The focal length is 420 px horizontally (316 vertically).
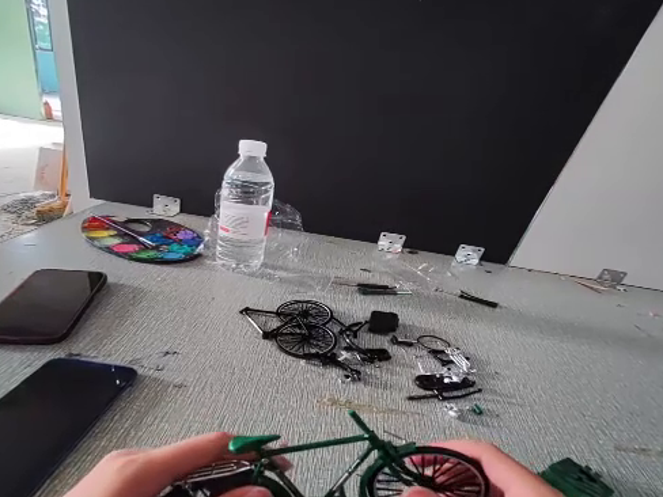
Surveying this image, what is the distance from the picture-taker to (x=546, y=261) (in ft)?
2.632

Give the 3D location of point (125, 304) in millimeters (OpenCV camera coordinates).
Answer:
(-226, 84, 470)

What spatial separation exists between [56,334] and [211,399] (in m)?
0.179

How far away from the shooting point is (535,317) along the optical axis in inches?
23.38

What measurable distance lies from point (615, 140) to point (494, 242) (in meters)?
0.280

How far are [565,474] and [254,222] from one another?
18.40 inches

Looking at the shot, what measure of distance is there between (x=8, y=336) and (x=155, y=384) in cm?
15.3

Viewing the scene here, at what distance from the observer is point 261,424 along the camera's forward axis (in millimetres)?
326

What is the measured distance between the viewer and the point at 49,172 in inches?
99.89

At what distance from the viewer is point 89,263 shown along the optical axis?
53.6 centimetres

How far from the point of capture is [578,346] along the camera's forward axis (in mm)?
530

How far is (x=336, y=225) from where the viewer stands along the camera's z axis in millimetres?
790

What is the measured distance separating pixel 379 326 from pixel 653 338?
44.4 centimetres

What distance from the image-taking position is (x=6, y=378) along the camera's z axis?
33.8 centimetres

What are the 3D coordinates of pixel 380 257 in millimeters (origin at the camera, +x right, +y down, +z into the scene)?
(87, 22, 734)

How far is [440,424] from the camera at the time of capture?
35.3cm

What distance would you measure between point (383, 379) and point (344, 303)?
0.523ft

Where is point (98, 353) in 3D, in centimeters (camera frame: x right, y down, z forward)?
(-21.2, 12.8, 38.7)
